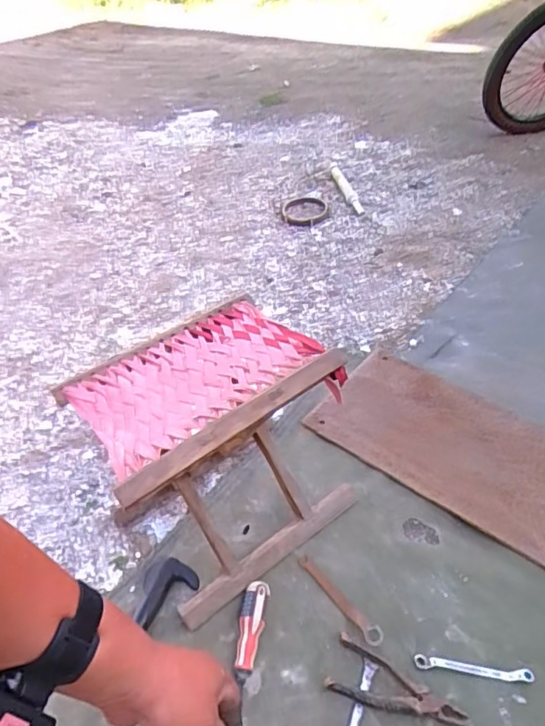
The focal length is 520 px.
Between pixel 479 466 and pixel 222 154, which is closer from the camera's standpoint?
pixel 479 466

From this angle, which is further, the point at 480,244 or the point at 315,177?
the point at 315,177

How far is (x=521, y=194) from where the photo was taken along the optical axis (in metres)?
1.48

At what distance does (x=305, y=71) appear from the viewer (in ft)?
7.30

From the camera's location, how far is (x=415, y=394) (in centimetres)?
97.9

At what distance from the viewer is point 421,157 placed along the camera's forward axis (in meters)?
1.67

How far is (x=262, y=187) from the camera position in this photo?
1.66 m

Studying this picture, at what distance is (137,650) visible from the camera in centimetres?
38.1

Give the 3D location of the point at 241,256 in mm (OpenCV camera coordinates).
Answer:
(-84, -292, 1430)

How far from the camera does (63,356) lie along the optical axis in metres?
1.22

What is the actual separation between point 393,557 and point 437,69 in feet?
6.54

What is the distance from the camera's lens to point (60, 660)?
13.62 inches

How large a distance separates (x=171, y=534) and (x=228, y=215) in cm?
102.4

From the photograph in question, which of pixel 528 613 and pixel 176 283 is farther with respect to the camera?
pixel 176 283

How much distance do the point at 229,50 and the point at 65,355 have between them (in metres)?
1.96

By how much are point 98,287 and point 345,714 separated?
3.778 ft

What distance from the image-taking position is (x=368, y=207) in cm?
150.8

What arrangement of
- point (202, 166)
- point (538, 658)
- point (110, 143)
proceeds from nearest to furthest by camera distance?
1. point (538, 658)
2. point (202, 166)
3. point (110, 143)

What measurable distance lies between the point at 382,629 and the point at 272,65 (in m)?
2.33

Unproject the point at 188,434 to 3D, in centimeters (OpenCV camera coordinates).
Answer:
(-9.6, 8.1, 59.7)

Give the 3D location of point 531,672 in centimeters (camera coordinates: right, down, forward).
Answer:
(31.8, 38.1, 64.1)

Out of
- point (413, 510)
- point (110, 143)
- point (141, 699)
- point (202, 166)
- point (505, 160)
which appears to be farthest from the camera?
point (110, 143)

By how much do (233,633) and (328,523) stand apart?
208 millimetres
